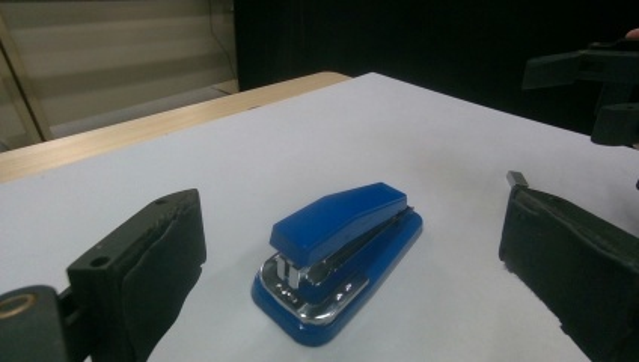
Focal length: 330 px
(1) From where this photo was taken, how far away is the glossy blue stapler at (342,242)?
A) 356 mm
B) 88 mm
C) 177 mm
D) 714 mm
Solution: C
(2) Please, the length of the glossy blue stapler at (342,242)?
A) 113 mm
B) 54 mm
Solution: A
